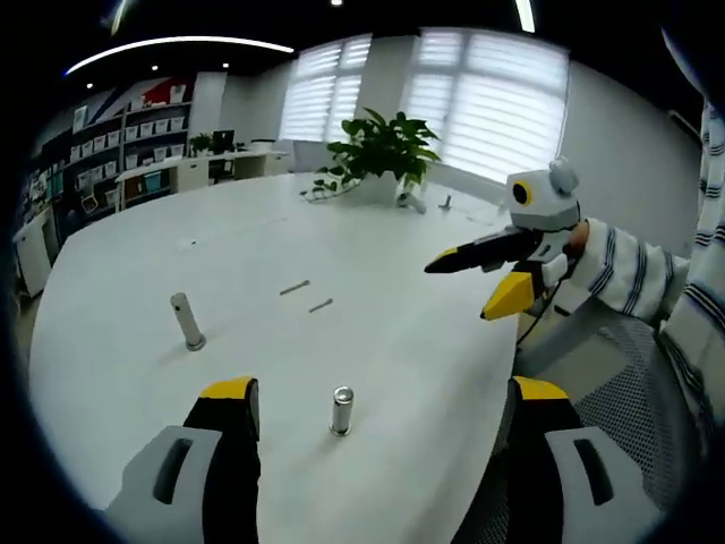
Prompt: how far between the surface at (246,277) and the surface at (466,155)
Use metres. Round it. Tell me briefly.
Response: Around 2.37 metres, point to point.

Prompt: Depth of the surface at (534,159) from the viewer, in metres? Round it. Tell me briefly.
Response: About 1.72 metres.

Prompt: If I'm looking through this camera, how far away is the surface at (547,147), in metres? Round it. Tell me briefly.
Response: It's 1.60 metres away.

Prompt: Please tell me the depth of the surface at (246,277) as seen from the camera. Use metres. Round it. Tell me briefly.
Response: About 0.33 metres from the camera.

Prompt: How far into the scene is the surface at (411,347), counting from the camera, in metres? Round it. Tell me briefly.
Response: About 0.28 metres.

